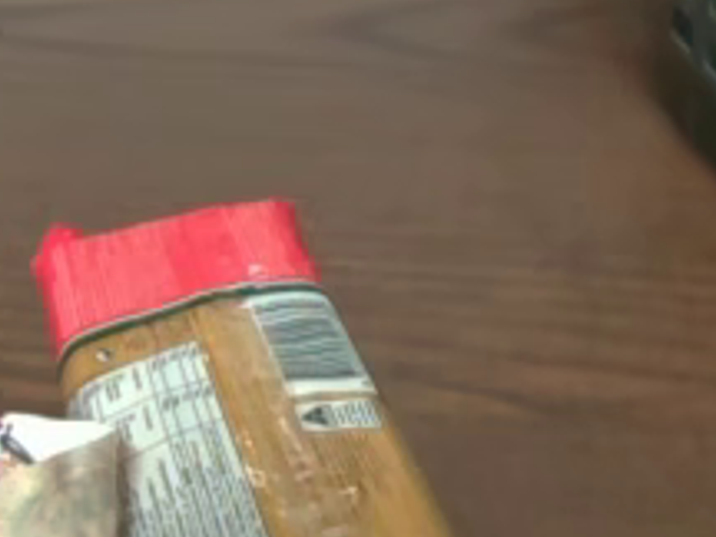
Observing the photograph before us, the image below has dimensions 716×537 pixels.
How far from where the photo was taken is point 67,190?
42.1 cm

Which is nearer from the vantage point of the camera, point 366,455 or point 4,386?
point 366,455

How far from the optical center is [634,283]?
37.5 centimetres

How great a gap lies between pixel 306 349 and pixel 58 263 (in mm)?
92

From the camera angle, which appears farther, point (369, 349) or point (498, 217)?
point (498, 217)

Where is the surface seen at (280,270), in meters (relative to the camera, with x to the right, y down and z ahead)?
(-0.025, 0.000, 0.337)

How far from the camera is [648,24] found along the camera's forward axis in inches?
20.59

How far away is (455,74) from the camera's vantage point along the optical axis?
19.20 inches

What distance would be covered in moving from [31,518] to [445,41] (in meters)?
0.347

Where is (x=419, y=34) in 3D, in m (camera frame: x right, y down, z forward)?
(0.029, -0.114, 0.521)

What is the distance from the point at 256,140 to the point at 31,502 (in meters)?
0.244

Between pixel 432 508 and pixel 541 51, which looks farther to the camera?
pixel 541 51

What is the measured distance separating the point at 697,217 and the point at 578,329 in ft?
0.265

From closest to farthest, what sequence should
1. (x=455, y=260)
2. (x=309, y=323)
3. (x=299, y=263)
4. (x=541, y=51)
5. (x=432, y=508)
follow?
(x=432, y=508) → (x=309, y=323) → (x=299, y=263) → (x=455, y=260) → (x=541, y=51)

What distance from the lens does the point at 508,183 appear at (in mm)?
422

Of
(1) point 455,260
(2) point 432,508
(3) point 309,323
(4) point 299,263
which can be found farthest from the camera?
(1) point 455,260

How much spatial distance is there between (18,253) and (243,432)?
0.154m

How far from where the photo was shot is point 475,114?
46.2 cm

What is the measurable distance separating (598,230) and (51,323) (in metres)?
0.197

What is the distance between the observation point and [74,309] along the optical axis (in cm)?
32.7

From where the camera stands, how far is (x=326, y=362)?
1.007ft

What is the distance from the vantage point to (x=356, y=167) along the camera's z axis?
16.97 inches

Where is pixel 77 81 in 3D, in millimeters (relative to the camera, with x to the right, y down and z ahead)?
(-130, -87, 490)
